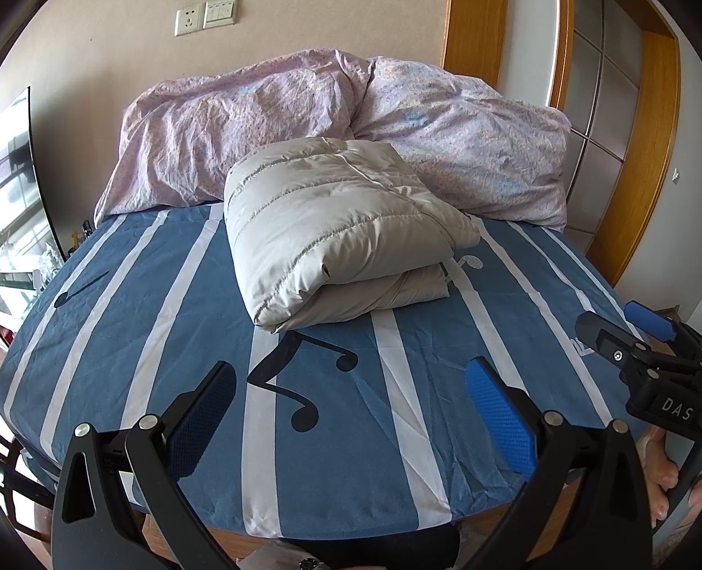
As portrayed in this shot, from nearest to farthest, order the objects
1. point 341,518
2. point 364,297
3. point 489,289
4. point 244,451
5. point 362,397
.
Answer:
point 341,518
point 244,451
point 362,397
point 364,297
point 489,289

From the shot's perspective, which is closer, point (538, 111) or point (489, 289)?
point (489, 289)

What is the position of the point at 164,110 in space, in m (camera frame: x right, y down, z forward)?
(-0.421, -0.391, 0.423)

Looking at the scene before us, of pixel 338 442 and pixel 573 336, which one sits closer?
pixel 338 442

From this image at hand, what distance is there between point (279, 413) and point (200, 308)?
0.164 metres

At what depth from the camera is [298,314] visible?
0.255 meters

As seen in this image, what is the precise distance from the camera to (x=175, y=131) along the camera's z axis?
420 mm

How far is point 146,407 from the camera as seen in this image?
0.628ft

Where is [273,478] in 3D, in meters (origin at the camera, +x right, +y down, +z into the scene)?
(-0.061, 0.152, 0.172)

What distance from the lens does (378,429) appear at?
0.215 metres

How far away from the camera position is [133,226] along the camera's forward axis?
1.419ft

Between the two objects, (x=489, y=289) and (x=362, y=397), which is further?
(x=489, y=289)

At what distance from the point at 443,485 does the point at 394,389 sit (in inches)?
4.09

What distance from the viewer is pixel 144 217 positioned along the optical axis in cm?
45.3

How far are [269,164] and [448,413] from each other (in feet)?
1.209

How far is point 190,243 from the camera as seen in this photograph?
39.6cm

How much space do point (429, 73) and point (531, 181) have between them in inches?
13.52

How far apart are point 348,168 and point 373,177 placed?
0.037 metres

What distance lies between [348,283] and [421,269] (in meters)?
0.106

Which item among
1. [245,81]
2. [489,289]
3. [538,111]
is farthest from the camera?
[538,111]

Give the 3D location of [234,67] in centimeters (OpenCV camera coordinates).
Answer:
(-28.2, -52.2, 46.7)

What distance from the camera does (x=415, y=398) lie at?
0.788 feet

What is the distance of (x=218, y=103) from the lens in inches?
17.01
